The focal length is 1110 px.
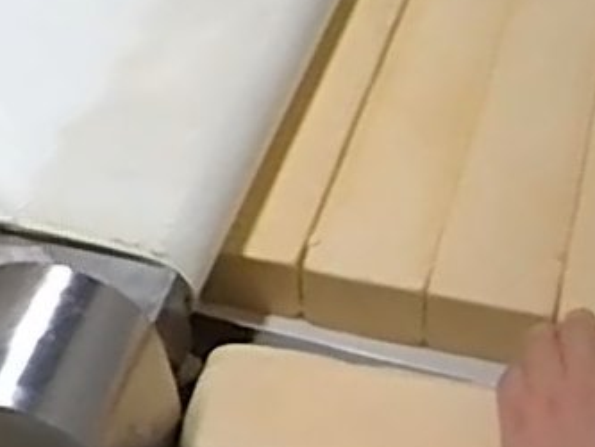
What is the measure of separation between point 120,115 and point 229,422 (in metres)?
0.194

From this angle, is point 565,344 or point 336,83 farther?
point 336,83

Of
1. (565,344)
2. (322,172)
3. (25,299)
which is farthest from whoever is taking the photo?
(322,172)

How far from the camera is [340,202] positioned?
27.51 inches

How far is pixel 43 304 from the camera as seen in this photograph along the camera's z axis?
51.0 cm

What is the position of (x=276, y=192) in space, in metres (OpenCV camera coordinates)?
(-0.013, -0.019, 0.695)

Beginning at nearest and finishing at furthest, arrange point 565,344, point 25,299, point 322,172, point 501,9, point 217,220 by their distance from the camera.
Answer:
point 25,299
point 565,344
point 217,220
point 322,172
point 501,9

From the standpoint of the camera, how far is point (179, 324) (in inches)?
24.19

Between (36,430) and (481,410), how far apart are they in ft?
0.742

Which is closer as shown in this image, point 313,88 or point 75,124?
point 75,124

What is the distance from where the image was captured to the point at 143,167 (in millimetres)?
644

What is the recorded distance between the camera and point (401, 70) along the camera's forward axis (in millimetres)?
778

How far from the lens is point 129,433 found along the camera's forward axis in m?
0.514

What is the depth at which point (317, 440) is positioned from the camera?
573 mm

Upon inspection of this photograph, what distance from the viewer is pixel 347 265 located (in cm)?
66.3

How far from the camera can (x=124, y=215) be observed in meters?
0.625

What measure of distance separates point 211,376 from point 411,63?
29.4 cm

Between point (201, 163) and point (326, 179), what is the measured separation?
0.310ft

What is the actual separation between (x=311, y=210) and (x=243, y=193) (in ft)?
0.151

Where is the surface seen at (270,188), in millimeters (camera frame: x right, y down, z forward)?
(-16, -21, 694)

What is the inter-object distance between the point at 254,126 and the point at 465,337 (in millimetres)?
181

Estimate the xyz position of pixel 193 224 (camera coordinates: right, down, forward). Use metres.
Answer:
(-0.057, 0.001, 0.629)
